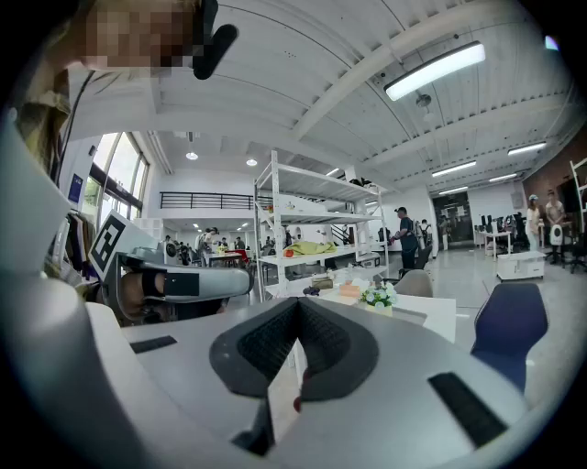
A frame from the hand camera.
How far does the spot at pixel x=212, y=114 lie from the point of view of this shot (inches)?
about 52 inches

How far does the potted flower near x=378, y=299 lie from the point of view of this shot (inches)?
about 19 inches

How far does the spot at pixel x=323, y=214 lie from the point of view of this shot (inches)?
about 55 inches

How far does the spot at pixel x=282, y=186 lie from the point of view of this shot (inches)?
about 66 inches

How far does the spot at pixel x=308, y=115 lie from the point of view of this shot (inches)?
about 63 inches

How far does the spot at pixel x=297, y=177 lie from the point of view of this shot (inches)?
about 56 inches

